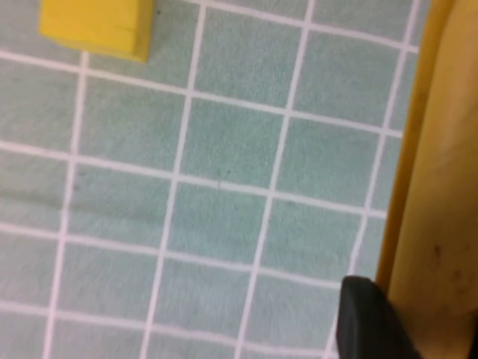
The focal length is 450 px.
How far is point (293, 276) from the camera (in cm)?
23.2
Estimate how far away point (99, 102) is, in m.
0.21
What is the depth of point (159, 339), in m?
0.23
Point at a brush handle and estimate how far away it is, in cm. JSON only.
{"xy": [440, 188], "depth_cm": 10.4}
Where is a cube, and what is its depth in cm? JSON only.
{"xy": [93, 27], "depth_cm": 17.3}
